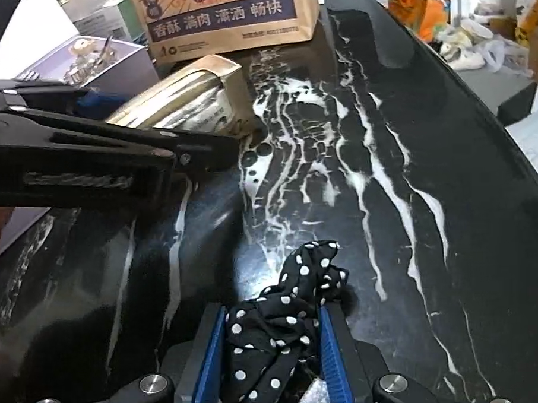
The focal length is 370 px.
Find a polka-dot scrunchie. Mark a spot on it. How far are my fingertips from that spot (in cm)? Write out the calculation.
Where the fingertips would meet: pixel (276, 318), depth ≈ 12.9 cm
Polka-dot scrunchie: pixel (272, 332), depth ≈ 11.3 cm
Forward = object depth - fingertip depth = 11.3 - 12.9 = -1.6 cm
Right of the fingertips ≈ -0.1 cm
Down from the fingertips ≈ 0.0 cm
Straight-line distance = sqrt(forward^2 + right^2 + down^2) = sqrt((-1.6)^2 + (-0.1)^2 + 0.0^2) = 1.6 cm
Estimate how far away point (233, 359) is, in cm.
10.6
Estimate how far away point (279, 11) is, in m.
0.274
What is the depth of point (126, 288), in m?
0.165
